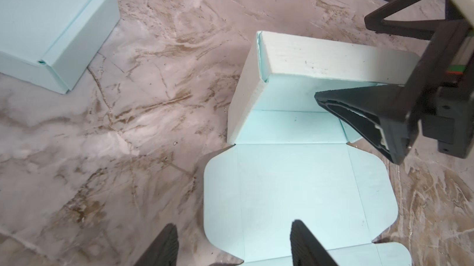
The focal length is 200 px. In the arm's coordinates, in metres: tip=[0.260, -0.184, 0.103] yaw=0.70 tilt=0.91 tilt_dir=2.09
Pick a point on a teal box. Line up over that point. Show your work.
Teal box: pixel (39, 15)
Spot straight below the gripper: (207, 228)
Gap right in the image ≈ -0.158 m
Gap up in the image ≈ 0.158 m
Image right, in the arm's axes = (cos(yaw), sin(yaw)) = (cos(0.70), sin(0.70)) = (0.765, 0.644)
Image up, in the arm's axes = (-sin(yaw), cos(yaw)) = (-0.644, 0.765)
Move = gap right × image right + gap up × image up = -0.158 × (0.765, 0.644) + 0.158 × (-0.644, 0.765) = (-0.223, 0.019) m
New position = tip + move = (0.260, -0.184) + (-0.223, 0.019) = (0.037, -0.165) m
Length of the move = √((-0.223)² + 0.019²) = 0.224 m
Already lined up (within 0.02 m)? 0.224 ≥ 0.02, so no
